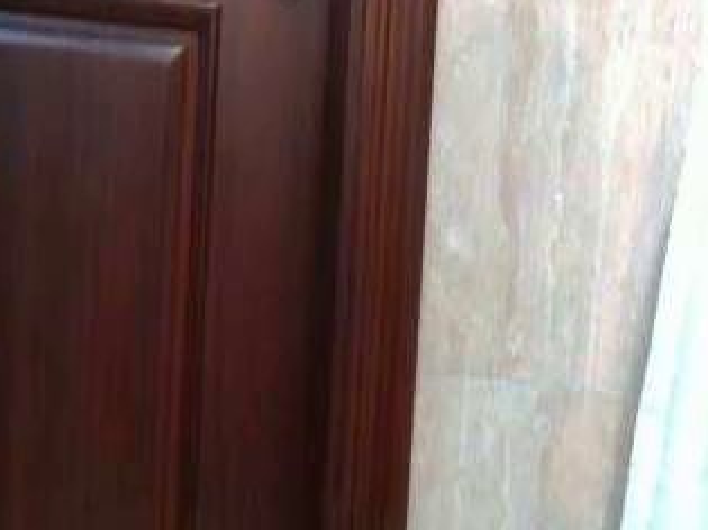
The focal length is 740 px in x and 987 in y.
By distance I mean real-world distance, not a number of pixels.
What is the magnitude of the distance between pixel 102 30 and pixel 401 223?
329mm

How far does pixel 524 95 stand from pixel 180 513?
447 millimetres

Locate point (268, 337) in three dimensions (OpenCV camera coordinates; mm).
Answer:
(-89, 57, 742)

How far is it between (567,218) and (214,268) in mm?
336

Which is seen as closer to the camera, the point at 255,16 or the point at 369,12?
the point at 369,12

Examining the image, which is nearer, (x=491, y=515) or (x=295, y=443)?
(x=491, y=515)

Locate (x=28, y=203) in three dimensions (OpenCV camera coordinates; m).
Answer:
(-0.321, -0.047, 0.690)

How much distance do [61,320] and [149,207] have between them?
0.399 ft

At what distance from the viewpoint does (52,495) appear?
68.9cm

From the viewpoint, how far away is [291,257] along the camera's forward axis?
0.750m

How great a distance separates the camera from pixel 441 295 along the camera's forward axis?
67.4cm

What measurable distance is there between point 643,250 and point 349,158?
11.14 inches

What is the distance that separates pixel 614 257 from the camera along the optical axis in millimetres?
713

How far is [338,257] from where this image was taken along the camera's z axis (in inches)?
26.36

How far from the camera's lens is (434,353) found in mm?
670

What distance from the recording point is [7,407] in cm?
68.1

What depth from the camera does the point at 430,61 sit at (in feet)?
2.170

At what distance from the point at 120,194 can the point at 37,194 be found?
0.081 metres

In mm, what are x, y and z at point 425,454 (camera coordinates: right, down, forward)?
(63, 129, 663)

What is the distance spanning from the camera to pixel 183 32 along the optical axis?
729 millimetres
